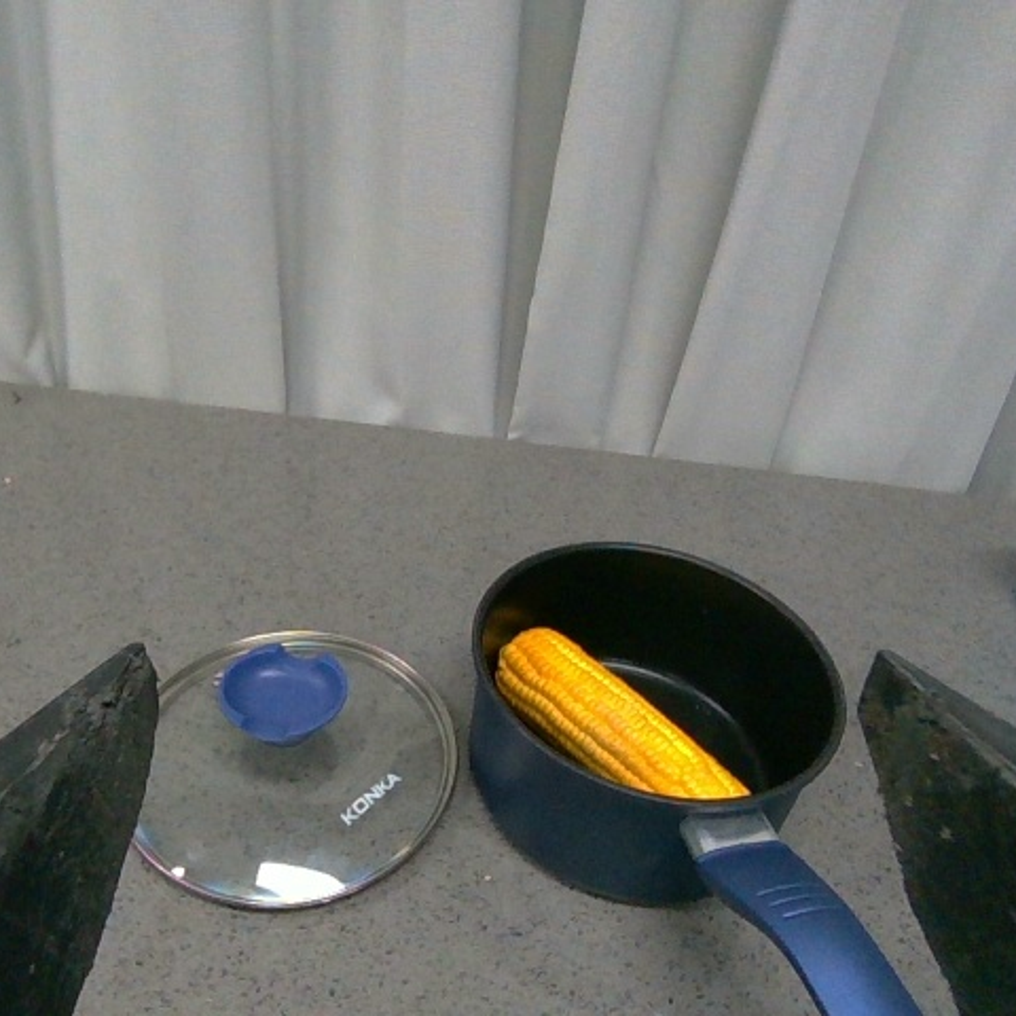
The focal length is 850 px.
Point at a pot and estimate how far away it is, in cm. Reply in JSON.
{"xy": [695, 636], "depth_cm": 46.5}
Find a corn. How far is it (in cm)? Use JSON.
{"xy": [564, 693], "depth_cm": 41.0}
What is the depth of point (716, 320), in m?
0.635
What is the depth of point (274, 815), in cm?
40.5
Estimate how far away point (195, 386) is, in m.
0.743
